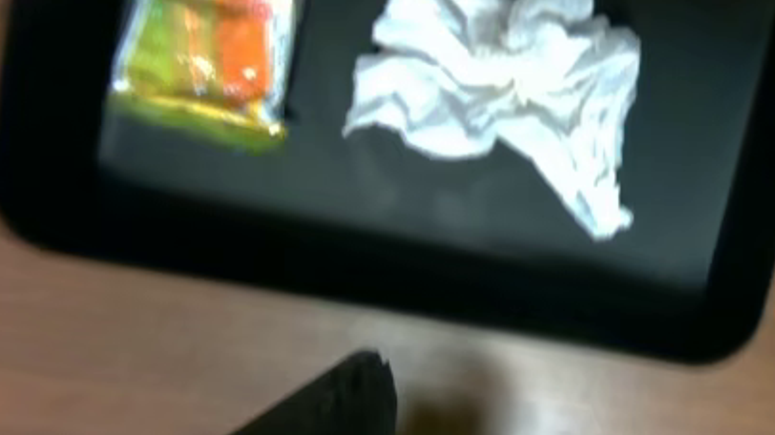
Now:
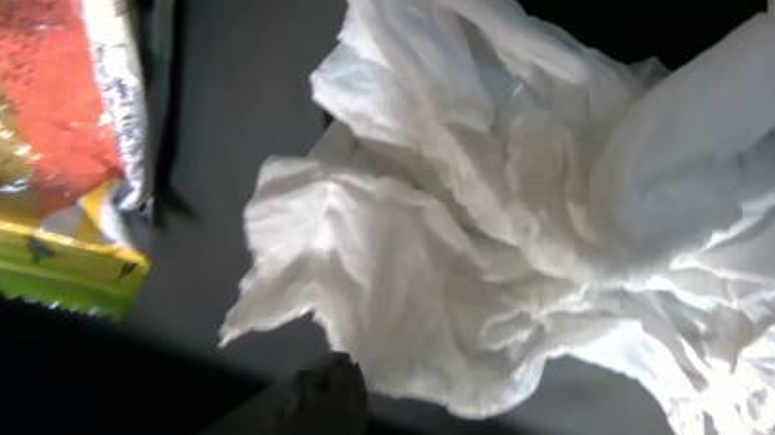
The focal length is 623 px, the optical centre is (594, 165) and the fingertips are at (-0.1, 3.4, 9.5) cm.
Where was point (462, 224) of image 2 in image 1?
[452, 79]
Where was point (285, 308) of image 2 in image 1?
[376, 109]
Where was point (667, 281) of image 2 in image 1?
[547, 98]
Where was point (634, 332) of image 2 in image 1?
[534, 122]
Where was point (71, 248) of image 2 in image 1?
[245, 124]
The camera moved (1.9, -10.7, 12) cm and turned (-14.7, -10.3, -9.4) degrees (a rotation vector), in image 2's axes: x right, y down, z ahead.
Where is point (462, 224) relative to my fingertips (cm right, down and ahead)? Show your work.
Same point in image 1: (452, 79)
Lens distortion: small
Without the rotation = (452, 79) rotated by (14.7, 10.3, 9.4) degrees = (590, -104)
Disparity in y = -104 - 224 = -328 px
Pixels from centre = -104 - 165 = -269 px
Depth = (focal length * move down - pixels from centre * move ahead) / disparity = (623 * (-10.7) - (-269) * 12) / (-328) = (-6666.1 - (-3228)) / (-328) = -3438.1 / (-328) = 10.5 cm
Right of the camera = (x - centre x) * depth / focal length = (462 - 594) * 10.5 / 623 = -2.2 cm
Down from the camera = (y - centre y) * depth / focal length = (224 - 165) * 10.5 / 623 = 1.0 cm
Offset = (right, down, depth) - fingertips = (-2.2, 1.0, 10.5) - (-0.1, 3.4, 9.5) = (-2.1, -2.4, 1.0) cm
Is that point where the fingertips would close? no
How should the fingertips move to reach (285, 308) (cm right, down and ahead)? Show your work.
Same point in image 1: (376, 109)
Lens distortion: small
Without the rotation = (376, 109) rotated by (14.7, 10.3, 9.4) degrees = (511, -80)
Disparity in y = -80 - 308 = -388 px
Pixels from centre = -80 - 165 = -245 px
Depth = (focal length * move down - pixels from centre * move ahead) / disparity = (623 * (-10.7) - (-245) * 12) / (-388) = (-6666.1 - (-2940)) / (-388) = -3726.1 / (-388) = 9.6 cm
Right of the camera = (x - centre x) * depth / focal length = (285 - 594) * 9.6 / 623 = -4.8 cm
Down from the camera = (y - centre y) * depth / focal length = (308 - 165) * 9.6 / 623 = 2.2 cm
Offset = (right, down, depth) - fingertips = (-4.8, 2.2, 9.6) - (-0.1, 3.4, 9.5) = (-4.7, -1.2, 0.1) cm
Is that point where the fingertips would close? maybe
